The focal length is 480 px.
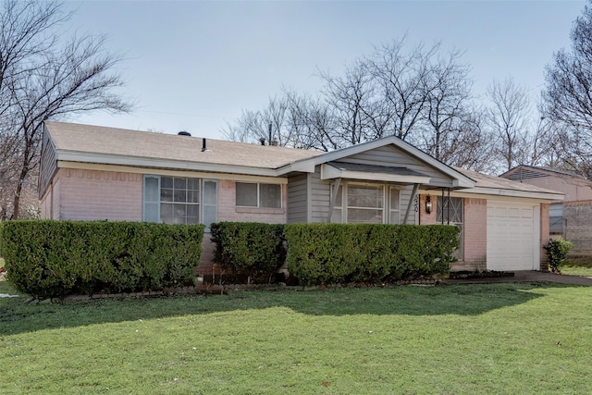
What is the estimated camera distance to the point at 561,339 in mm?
5797

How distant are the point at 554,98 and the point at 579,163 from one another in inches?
104

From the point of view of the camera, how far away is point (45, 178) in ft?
45.5

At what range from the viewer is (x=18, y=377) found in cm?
409

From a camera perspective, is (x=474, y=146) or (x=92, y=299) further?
(x=474, y=146)

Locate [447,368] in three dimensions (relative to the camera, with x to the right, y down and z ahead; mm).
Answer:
(1450, 1641, 4562)

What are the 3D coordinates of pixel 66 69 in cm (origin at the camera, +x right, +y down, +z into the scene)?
(-1028, -571, 2128)

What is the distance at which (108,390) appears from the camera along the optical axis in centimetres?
382

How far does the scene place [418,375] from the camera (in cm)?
435

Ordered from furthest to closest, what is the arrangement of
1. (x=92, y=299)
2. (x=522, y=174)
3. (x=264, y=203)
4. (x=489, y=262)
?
(x=522, y=174) → (x=489, y=262) → (x=264, y=203) → (x=92, y=299)

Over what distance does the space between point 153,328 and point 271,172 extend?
6.14m

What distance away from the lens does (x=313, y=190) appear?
36.7ft

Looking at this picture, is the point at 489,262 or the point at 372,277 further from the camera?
the point at 489,262

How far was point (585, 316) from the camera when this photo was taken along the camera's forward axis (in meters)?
7.25

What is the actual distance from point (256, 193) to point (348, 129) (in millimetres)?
16748

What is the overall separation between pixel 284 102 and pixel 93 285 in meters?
26.7

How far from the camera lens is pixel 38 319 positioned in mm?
6434

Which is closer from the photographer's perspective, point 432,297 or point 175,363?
point 175,363

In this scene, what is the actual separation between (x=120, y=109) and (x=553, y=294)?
1933 cm

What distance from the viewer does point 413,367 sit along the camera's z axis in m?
4.55

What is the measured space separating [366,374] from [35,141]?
824 inches

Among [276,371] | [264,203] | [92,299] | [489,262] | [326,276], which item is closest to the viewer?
[276,371]

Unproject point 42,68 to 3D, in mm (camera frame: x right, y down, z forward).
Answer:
(-10866, -5502, 20359)
